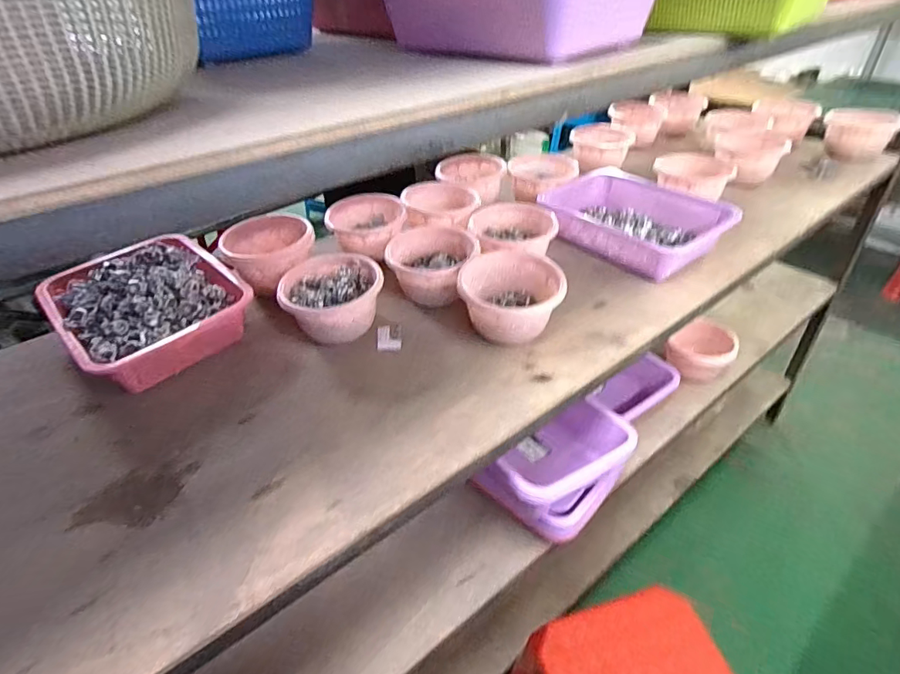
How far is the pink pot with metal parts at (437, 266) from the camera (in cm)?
76.7
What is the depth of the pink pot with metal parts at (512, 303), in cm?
69.3
